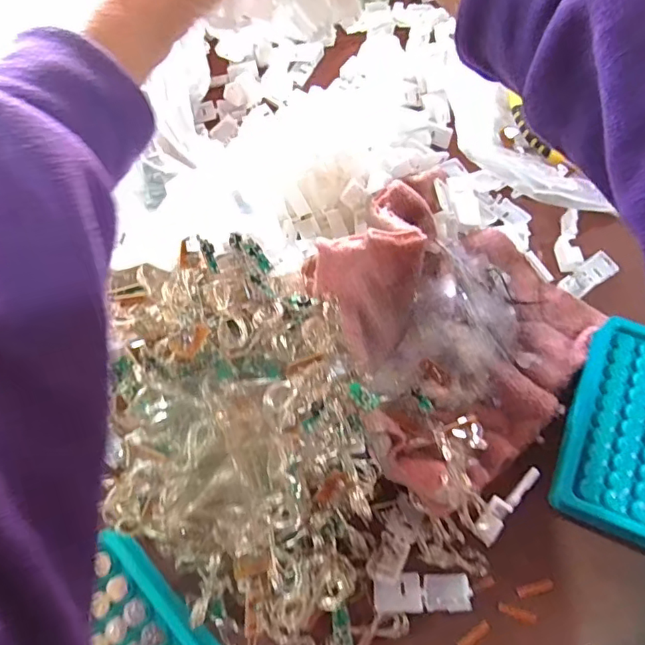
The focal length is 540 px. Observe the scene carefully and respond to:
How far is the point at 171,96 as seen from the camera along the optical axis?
43.1 centimetres

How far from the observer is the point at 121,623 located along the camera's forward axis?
11.02 inches

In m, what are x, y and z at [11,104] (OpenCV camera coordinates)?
(-0.095, -0.066, 0.164)

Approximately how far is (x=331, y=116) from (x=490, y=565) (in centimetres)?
38.9

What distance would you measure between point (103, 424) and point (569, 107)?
0.229 metres

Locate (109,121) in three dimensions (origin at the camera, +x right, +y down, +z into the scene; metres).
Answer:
(-0.080, -0.075, 0.201)

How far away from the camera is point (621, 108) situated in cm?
20.7

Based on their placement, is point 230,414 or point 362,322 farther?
point 362,322

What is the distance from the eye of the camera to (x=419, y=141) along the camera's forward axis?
18.79 inches

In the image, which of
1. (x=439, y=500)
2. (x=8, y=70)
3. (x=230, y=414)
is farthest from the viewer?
(x=439, y=500)

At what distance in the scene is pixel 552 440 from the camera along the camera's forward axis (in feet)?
1.220

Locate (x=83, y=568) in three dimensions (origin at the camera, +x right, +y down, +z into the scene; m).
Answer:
(-0.071, 0.073, 0.160)

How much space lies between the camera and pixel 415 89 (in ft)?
1.620

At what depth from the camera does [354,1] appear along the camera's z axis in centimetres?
29.1

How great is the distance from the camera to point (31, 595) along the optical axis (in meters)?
0.138

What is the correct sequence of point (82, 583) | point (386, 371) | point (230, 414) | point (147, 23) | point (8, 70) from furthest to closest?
1. point (386, 371)
2. point (230, 414)
3. point (147, 23)
4. point (8, 70)
5. point (82, 583)

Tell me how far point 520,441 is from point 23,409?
0.296m

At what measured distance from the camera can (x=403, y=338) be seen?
377mm

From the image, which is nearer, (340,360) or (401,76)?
(340,360)

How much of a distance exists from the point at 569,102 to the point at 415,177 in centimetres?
18.9

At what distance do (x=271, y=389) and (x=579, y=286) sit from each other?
0.928 ft

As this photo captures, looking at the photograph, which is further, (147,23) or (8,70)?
(147,23)
